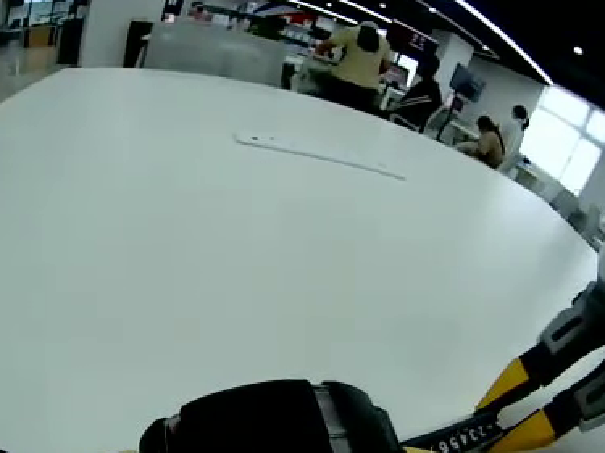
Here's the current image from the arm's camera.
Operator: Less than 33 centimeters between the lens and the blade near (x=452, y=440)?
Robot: Yep
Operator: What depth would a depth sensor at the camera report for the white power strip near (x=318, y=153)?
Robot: Approximately 54.3 centimeters
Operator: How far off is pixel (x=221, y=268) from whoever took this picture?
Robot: Approximately 24.1 centimeters
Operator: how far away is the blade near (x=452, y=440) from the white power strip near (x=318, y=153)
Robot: Approximately 45.6 centimeters
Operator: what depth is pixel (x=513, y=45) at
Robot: Approximately 442.9 centimeters
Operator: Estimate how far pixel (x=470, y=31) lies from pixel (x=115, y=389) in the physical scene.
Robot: Approximately 724.9 centimeters
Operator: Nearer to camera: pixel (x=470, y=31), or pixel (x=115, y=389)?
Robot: Pixel (x=115, y=389)
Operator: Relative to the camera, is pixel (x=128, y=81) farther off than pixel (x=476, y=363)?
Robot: Yep
